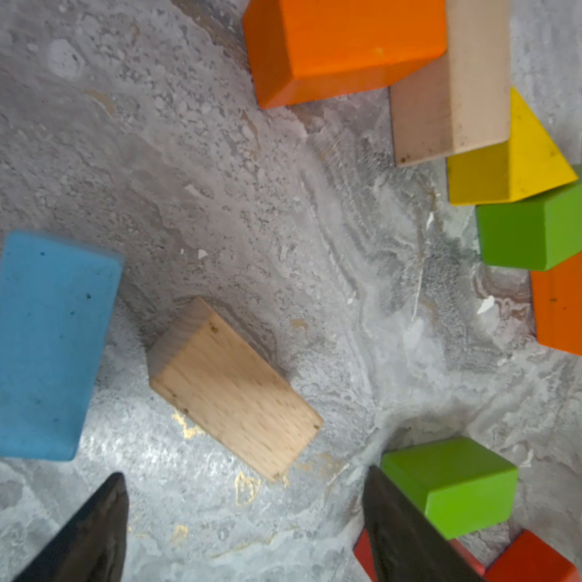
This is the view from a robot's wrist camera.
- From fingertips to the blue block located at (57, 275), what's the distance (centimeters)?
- 7.5 centimeters
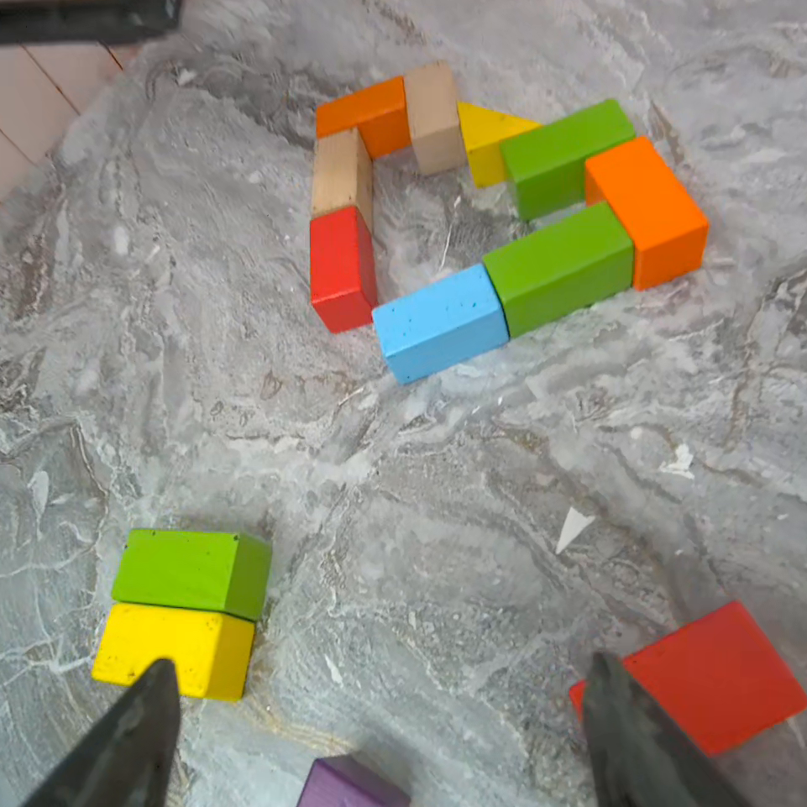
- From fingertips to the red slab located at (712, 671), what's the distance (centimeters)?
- 12.5 centimeters
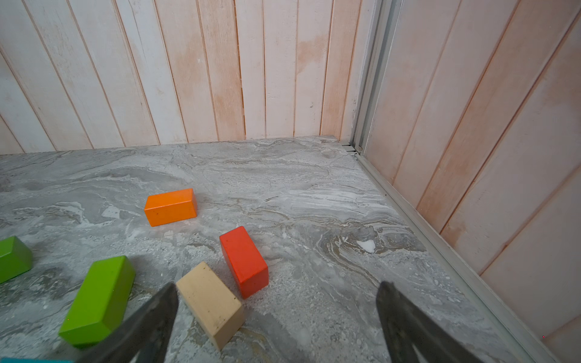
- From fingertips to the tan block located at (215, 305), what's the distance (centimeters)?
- 10.0 centimeters
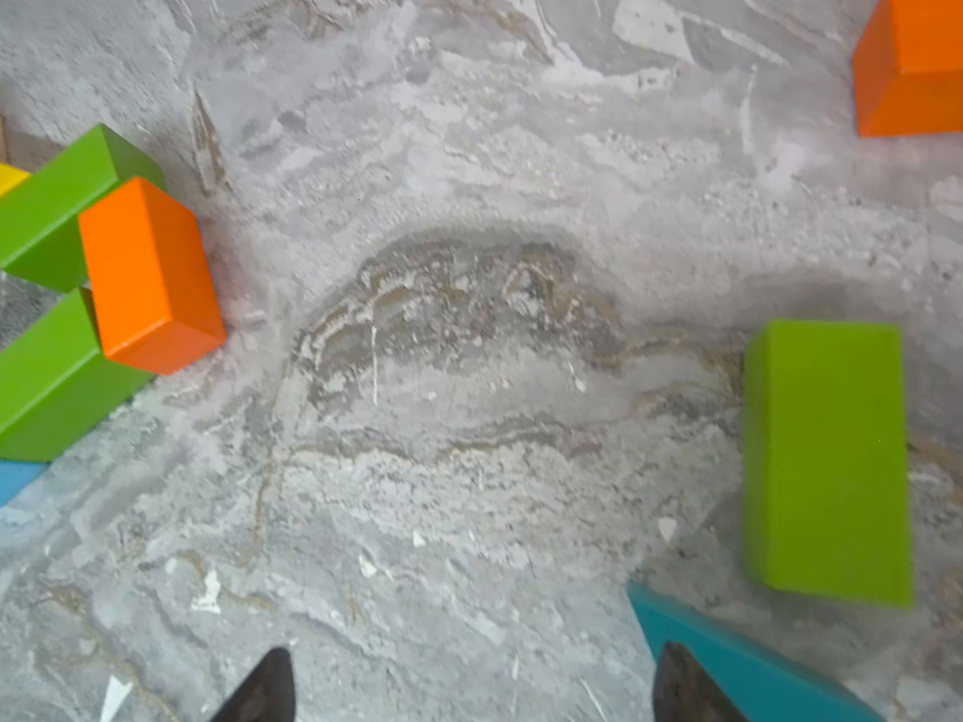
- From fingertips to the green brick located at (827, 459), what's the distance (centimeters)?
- 9.3 centimeters
